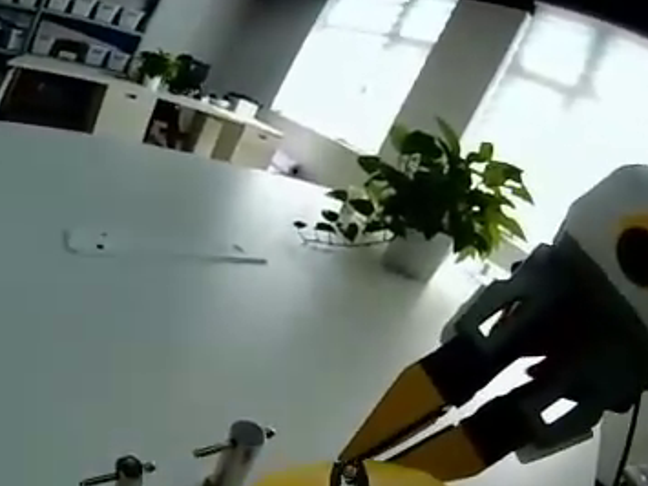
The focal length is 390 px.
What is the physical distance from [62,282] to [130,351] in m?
0.115

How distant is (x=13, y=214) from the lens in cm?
37.3

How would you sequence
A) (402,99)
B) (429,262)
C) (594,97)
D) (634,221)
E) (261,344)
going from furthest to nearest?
(402,99) > (594,97) > (429,262) > (261,344) > (634,221)

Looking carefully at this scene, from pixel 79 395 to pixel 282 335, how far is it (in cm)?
24.1

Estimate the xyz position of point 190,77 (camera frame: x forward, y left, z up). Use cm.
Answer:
(342.4, 130.8, 165.7)

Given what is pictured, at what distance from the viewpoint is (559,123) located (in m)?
2.290

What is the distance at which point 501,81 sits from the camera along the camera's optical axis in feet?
8.568

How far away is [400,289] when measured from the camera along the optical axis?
2.524ft

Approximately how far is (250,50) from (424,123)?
3.268 meters

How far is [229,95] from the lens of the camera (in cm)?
387.3

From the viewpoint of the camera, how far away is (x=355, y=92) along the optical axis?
12.060ft

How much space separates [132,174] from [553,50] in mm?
3010

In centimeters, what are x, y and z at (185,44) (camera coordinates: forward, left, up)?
(467.3, 193.3, 281.7)

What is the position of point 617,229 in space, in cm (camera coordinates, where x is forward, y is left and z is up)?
(10.7, -10.2, 0.8)

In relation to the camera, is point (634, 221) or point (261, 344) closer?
point (634, 221)

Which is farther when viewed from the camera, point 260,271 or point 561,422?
point 260,271

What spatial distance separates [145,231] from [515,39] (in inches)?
121.29

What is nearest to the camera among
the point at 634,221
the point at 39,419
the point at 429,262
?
the point at 634,221

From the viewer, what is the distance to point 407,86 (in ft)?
10.714

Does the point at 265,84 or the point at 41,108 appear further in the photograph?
the point at 265,84

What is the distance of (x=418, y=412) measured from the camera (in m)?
0.128

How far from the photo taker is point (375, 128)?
3452 millimetres

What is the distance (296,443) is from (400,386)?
0.612 ft
